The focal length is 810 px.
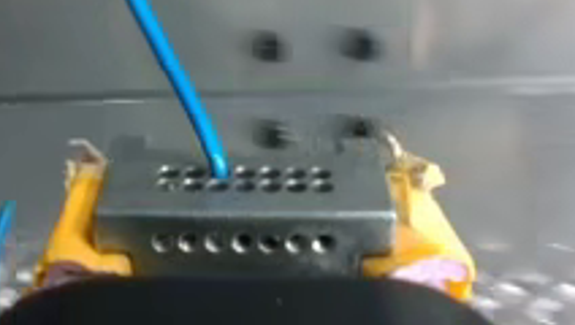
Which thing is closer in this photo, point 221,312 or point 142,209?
point 221,312

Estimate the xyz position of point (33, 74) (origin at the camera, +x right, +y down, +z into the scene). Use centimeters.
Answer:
(-9.0, -3.1, 28.7)

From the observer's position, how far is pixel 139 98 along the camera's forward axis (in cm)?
28.4

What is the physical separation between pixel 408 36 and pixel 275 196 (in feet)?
0.520

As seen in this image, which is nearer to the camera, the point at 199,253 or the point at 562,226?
the point at 199,253

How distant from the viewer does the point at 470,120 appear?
27.0 centimetres

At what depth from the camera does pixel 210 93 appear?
0.279 m

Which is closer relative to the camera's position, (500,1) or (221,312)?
(221,312)

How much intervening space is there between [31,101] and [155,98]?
4.7cm

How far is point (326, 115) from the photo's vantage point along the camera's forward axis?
0.905 feet

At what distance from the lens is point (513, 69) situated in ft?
0.865

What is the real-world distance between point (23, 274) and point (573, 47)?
214 mm

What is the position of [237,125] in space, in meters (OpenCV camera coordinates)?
(-0.017, -0.013, 0.281)

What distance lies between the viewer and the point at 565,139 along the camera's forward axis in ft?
0.879

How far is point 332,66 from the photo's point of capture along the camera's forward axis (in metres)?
0.271

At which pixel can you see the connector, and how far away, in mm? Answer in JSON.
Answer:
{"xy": [240, 204], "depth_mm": 117}

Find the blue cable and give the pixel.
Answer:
[136,1]

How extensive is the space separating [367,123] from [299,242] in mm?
161

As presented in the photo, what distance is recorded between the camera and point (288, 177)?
0.404ft
